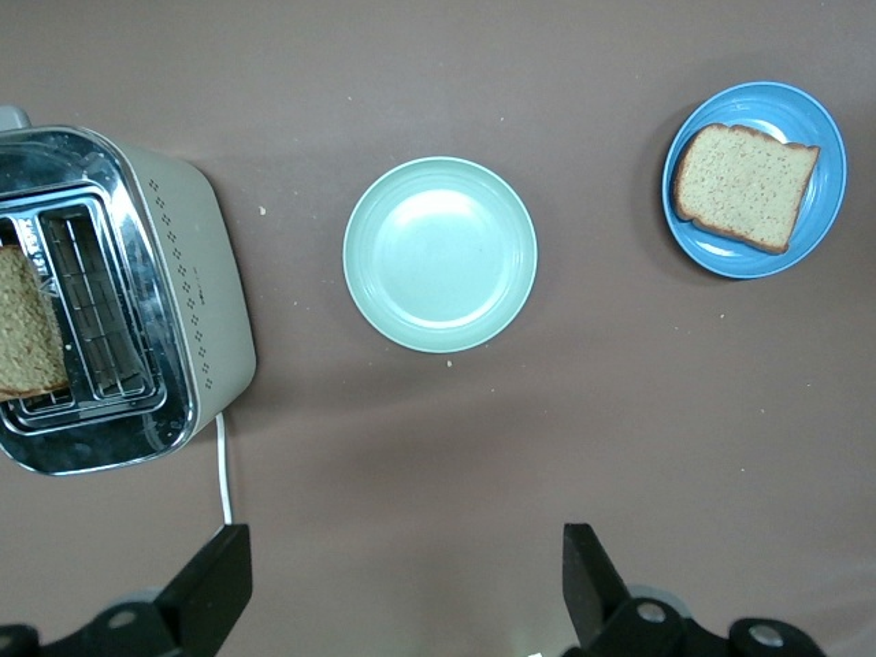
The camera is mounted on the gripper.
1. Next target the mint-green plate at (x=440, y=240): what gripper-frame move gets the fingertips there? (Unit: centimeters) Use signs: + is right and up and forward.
(0.7, 12.6, 40.8)
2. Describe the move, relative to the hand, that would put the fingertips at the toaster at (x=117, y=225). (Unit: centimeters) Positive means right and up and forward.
(-21.8, 12.0, 21.5)
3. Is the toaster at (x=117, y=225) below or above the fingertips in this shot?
above
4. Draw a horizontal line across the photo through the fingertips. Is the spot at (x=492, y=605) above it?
no
